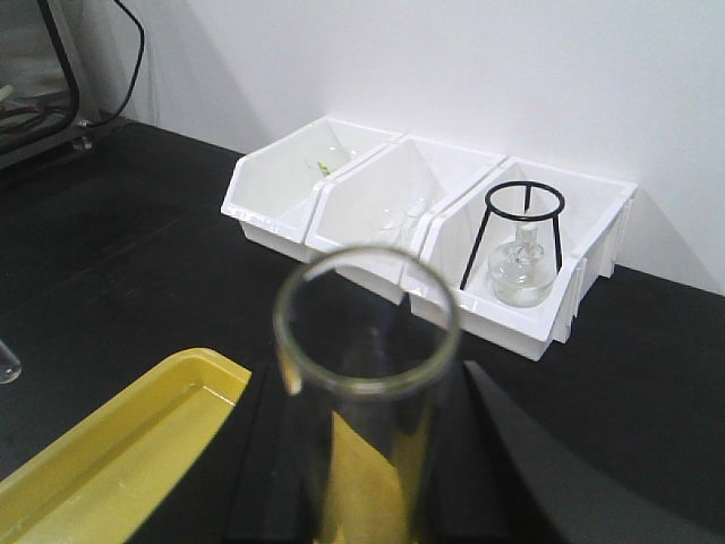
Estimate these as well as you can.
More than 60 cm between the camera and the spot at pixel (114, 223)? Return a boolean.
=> true
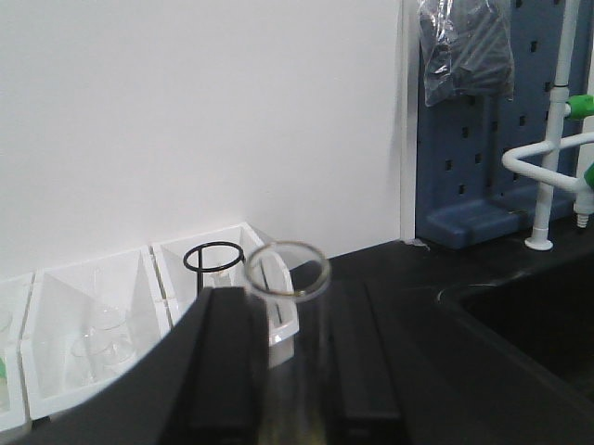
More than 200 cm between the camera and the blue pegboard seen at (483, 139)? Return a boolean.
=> false
